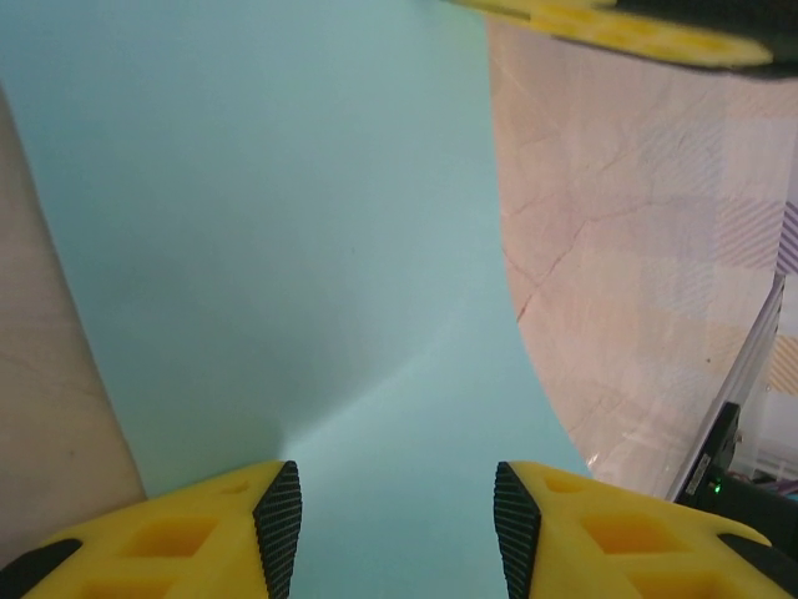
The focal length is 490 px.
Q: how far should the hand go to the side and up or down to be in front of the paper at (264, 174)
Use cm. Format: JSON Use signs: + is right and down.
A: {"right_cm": -2.2, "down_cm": -5.6}
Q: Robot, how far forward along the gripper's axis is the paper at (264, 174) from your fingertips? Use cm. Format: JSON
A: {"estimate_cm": 1.3}
